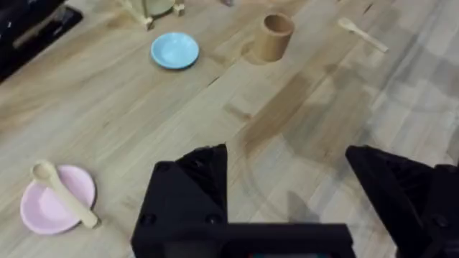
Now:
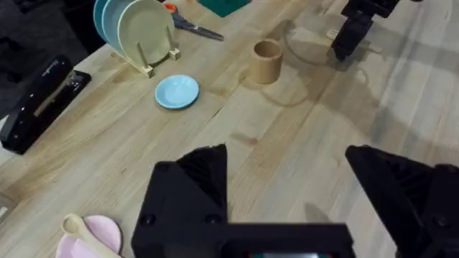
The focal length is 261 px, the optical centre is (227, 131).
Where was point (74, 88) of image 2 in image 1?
[62, 24]
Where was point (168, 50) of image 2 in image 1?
[172, 4]
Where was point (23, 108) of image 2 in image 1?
[0, 36]
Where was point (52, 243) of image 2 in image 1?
[19, 187]
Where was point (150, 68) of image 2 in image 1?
[150, 20]
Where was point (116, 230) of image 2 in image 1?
[90, 184]
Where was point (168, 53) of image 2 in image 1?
[172, 7]
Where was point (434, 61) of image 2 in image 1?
[434, 70]
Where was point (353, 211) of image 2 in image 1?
[333, 199]
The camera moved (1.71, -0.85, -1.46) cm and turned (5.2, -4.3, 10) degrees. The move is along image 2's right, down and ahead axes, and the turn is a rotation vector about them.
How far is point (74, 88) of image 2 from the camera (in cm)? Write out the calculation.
Same point in image 1: (62, 24)
Lens distortion: small
Corrected for the turn = (62, 24) rotated by (-5.2, 4.3, -10) degrees = (79, 81)
Shift in y = 81 - 88 = -7 px, too small to triangulate
Depth ≈ 48.7 cm
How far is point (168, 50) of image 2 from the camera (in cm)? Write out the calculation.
Same point in image 1: (172, 4)
Lens distortion: small
Corrected for the turn = (172, 4) rotated by (-5.2, 4.3, -10) degrees = (176, 43)
Shift in x = 176 - 168 = 8 px, too small to triangulate
Depth ≈ 52.2 cm
